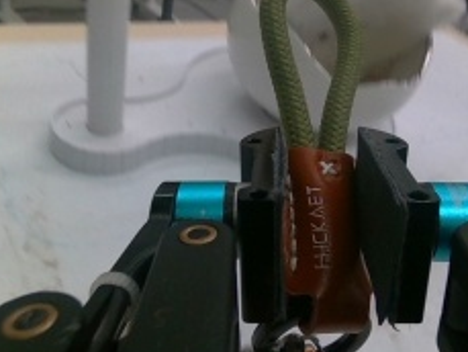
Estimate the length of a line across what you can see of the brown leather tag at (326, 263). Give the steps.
Actual span ≈ 4.0 cm
Edge pixels: (320, 150), (331, 332)
Span in the image = √((331 − 320)² + (332 − 150)²) = 182 px
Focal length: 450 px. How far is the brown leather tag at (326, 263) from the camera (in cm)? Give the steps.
Distance from the camera = focal length × actual span ÷ span in the image = 450 × 4.0 ÷ 182 = 9.9 cm
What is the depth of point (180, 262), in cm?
6.7
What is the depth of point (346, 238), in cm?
9.6
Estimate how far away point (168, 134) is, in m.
0.271
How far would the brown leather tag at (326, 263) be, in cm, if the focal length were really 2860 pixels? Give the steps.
Distance from the camera = focal length × actual span ÷ span in the image = 2860 × 4.0 ÷ 182 = 62.9 cm
